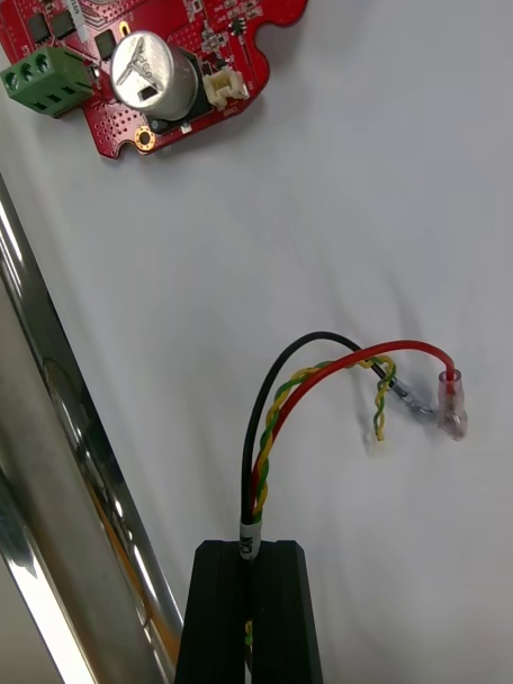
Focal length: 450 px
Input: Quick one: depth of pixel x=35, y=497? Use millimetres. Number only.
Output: 126
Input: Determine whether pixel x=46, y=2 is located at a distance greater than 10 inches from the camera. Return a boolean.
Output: false
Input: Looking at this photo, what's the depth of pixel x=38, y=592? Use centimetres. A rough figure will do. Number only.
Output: 13
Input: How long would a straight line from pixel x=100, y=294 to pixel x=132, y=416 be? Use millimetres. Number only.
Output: 41
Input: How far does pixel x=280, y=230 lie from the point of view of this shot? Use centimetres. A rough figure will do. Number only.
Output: 12
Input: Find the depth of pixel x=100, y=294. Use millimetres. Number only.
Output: 134
